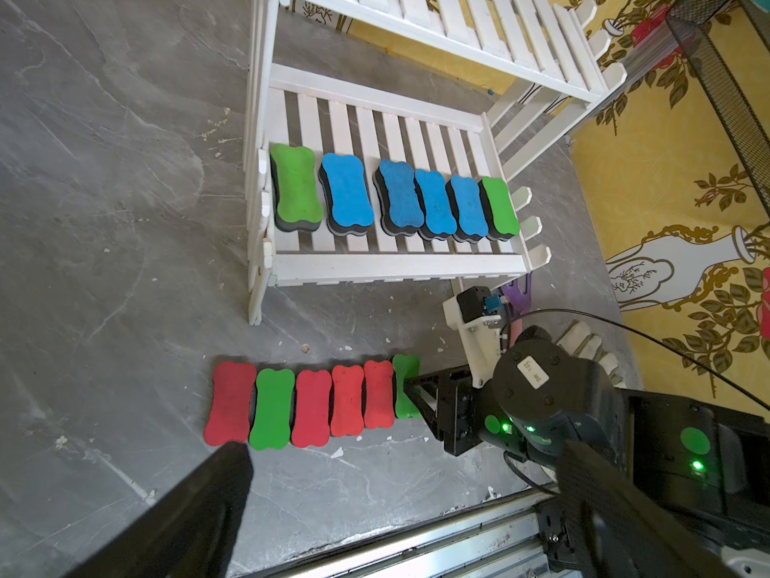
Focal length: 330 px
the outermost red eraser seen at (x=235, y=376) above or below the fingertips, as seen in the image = above
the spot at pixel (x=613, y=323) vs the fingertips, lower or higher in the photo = higher
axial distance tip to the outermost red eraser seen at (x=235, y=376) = 7.4in
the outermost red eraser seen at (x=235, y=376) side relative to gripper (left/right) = left
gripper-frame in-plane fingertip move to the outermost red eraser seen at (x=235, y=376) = left 6.4in / down 5.7in
